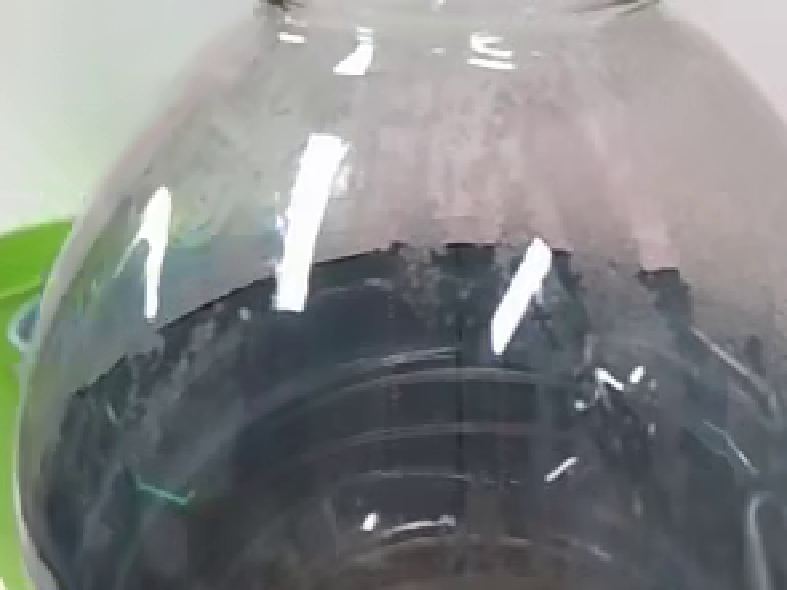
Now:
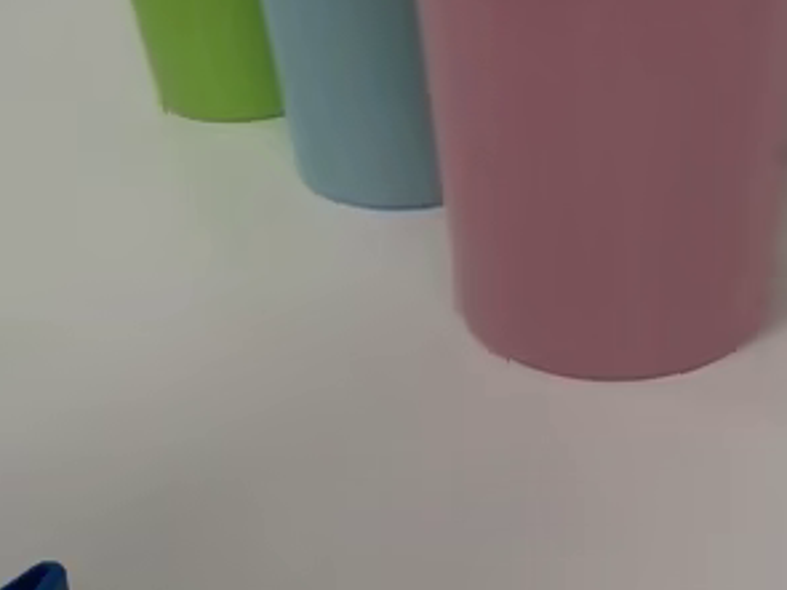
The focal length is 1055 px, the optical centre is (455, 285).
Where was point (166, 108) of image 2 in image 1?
out of view
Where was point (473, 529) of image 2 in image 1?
out of view
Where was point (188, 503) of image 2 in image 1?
out of view
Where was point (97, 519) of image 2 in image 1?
out of view
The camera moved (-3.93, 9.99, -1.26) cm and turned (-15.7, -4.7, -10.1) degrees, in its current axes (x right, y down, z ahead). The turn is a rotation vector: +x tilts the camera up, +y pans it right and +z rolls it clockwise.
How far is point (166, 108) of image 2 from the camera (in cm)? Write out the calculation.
Same point in image 1: out of view, so can't triangulate
Depth ≈ 72.7 cm
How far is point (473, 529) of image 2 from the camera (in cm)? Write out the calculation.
Same point in image 1: out of view, so can't triangulate
Depth ≈ 38.5 cm
